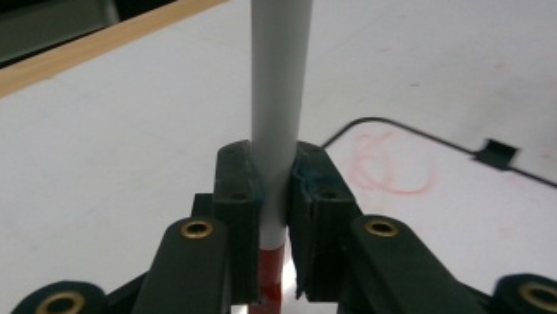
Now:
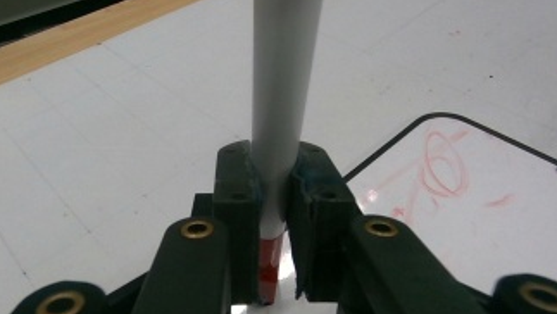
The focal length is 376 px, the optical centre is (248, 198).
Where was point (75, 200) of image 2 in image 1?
[21, 221]
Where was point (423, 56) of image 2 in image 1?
[354, 70]
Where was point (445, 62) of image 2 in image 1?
[374, 75]
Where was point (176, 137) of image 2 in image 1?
[123, 156]
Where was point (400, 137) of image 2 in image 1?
[332, 141]
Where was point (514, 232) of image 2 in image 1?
[435, 215]
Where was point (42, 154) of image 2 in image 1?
out of view
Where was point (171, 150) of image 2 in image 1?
[117, 169]
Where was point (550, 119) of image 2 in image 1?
[466, 118]
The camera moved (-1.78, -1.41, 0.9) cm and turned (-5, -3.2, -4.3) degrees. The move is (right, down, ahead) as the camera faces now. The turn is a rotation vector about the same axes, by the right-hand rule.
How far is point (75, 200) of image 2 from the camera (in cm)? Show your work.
In image 1: (21, 221)
Lens distortion: small
Corrected for the turn = (21, 221) rotated by (5, 3.2, 4.3) degrees = (49, 172)
Disparity in y = 172 - 200 = -28 px
Pixels from centre = 172 - 198 = -26 px
Depth = (focal length · move down - pixels from centre · move ahead) / disparity = (376 · (-1.41) - (-26) · 0.9) / (-28) = (-530.16 - (-23.4)) / (-28) = -506.76 / (-28) = 18.1 cm
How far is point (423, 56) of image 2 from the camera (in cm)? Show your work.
In image 1: (354, 70)
Lens distortion: small
Corrected for the turn = (354, 70) rotated by (5, 3.2, 4.3) degrees = (392, 39)
Disparity in x = 392 - 423 = -31 px
Pixels from centre = 392 - 248 = 144 px
Depth = (focal length · move right - pixels from centre · move ahead) / disparity = (376 · (-1.78) - 144 · 0.9) / (-31) = (-669.28 - 129.6) / (-31) = -798.88 / (-31) = 25.8 cm
